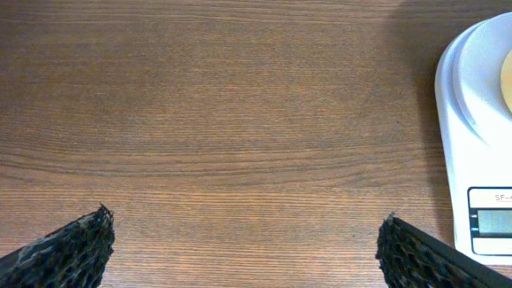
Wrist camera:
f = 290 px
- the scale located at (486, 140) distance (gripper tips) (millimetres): 250
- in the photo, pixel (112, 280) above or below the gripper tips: below
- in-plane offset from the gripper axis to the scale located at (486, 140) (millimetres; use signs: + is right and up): (201, -43)
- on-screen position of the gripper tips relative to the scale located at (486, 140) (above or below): below
